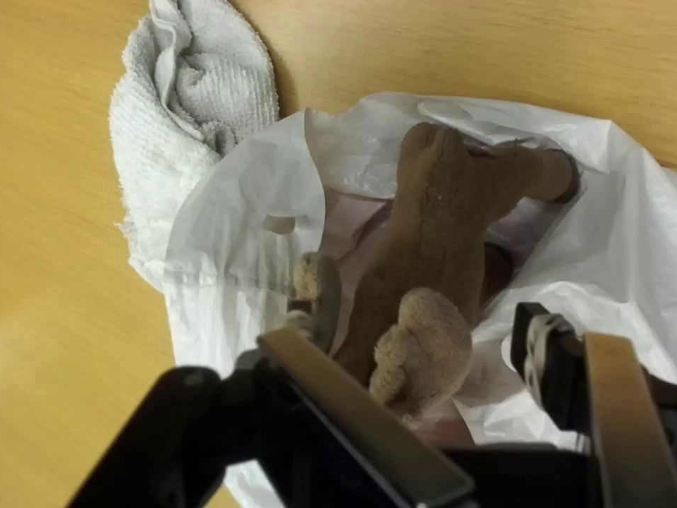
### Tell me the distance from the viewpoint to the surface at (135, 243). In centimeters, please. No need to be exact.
~46 cm.

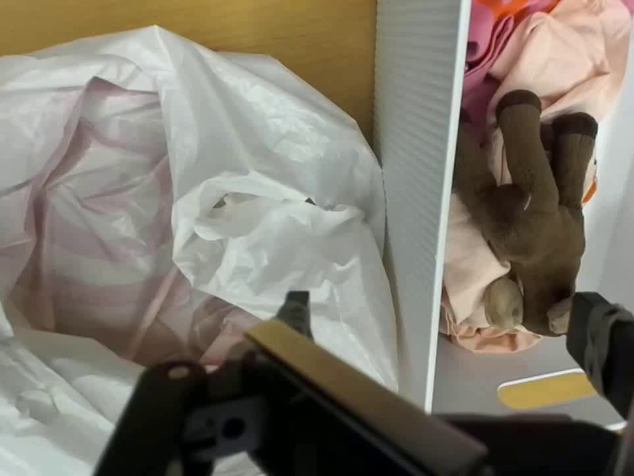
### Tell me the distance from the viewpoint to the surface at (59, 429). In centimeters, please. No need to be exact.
~29 cm.

